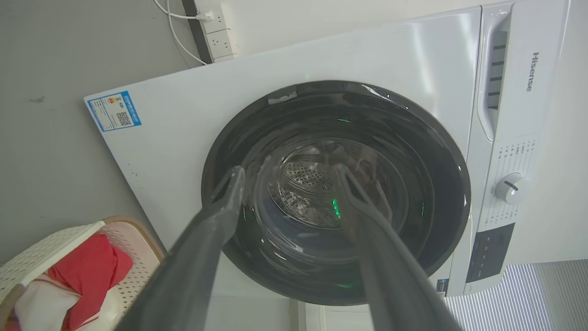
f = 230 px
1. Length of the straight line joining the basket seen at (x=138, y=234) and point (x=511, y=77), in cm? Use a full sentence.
Going straight from the basket seen at (x=138, y=234) to point (x=511, y=77) covers 71.6 cm.
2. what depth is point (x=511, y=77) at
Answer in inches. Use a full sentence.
Measured from the camera, point (x=511, y=77) is 13.4 in away.
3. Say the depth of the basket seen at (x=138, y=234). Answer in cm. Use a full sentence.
Along the camera's viewing axis, the basket seen at (x=138, y=234) is 43.5 cm out.
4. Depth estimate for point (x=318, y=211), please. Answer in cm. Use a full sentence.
The camera is separated from point (x=318, y=211) by 52.7 cm.
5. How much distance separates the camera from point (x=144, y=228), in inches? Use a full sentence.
From the lens, point (x=144, y=228) is about 17.5 in away.
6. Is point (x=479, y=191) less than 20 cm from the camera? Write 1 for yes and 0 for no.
0
